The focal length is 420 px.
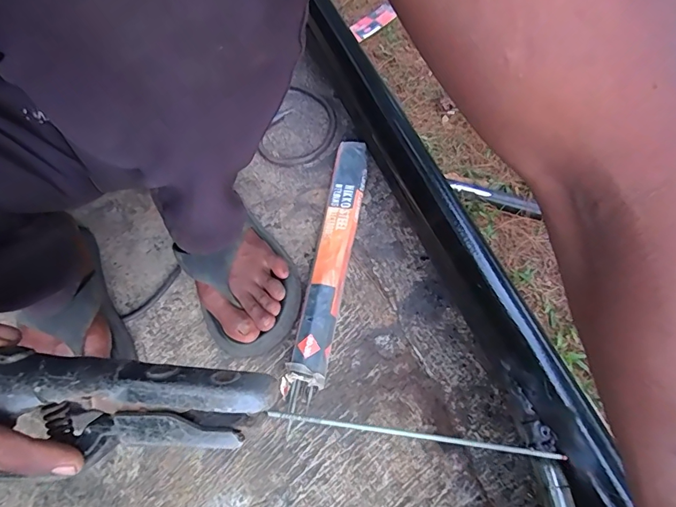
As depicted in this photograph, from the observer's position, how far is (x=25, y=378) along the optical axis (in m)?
0.21

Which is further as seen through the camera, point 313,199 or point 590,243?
point 313,199

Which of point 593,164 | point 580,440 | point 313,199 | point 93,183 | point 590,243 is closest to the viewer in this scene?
point 593,164

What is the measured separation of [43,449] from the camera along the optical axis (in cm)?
20.9

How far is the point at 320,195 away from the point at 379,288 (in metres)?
0.15

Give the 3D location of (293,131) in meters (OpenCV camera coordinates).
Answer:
(-0.062, -0.173, 0.600)

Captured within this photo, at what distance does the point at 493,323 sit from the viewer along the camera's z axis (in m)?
0.37

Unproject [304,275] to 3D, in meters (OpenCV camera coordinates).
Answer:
(-0.040, 0.025, 0.495)

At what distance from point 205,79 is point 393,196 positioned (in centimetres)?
40.6

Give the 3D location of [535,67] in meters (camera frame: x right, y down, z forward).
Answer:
(0.061, -0.057, 0.131)

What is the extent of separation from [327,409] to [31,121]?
1.191 ft

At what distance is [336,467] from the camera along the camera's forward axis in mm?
401

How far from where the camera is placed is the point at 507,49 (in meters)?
0.13

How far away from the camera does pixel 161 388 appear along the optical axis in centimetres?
20.8

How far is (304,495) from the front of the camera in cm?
39.1

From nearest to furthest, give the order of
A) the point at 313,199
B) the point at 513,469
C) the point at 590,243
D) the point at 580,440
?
the point at 590,243 → the point at 580,440 → the point at 513,469 → the point at 313,199

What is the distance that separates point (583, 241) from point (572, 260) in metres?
0.02

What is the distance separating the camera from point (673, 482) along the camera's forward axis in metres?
0.16

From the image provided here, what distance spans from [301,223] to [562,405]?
0.33 m

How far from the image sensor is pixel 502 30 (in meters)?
0.13

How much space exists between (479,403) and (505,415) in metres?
0.03

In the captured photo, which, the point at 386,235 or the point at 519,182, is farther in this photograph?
the point at 519,182

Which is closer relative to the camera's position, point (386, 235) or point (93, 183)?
point (93, 183)
